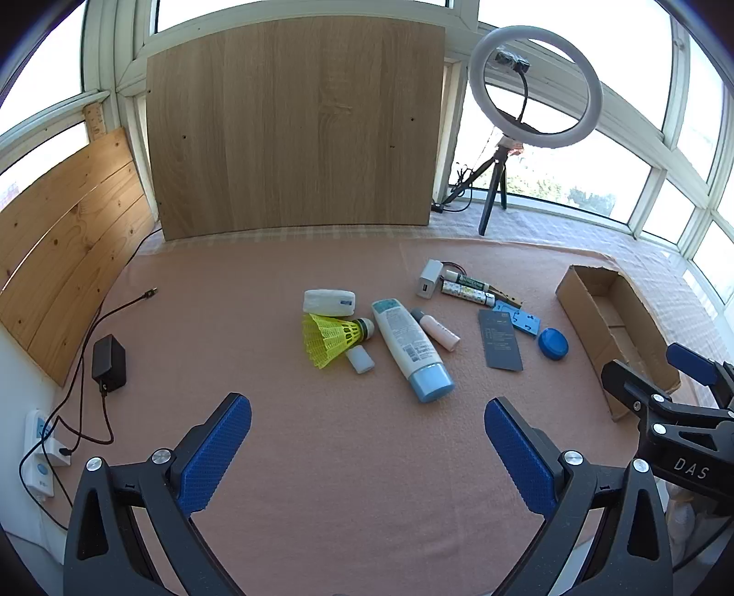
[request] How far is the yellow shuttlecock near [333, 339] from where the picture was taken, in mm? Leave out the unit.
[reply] 291
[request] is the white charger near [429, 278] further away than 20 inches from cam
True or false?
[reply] False
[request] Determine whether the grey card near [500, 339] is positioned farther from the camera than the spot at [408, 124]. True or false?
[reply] False
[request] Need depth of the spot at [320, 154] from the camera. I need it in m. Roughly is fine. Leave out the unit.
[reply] 0.43
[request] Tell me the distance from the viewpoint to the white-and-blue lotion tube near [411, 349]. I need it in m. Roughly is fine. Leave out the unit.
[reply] 0.30
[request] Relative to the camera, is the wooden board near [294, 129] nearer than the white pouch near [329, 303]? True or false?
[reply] False
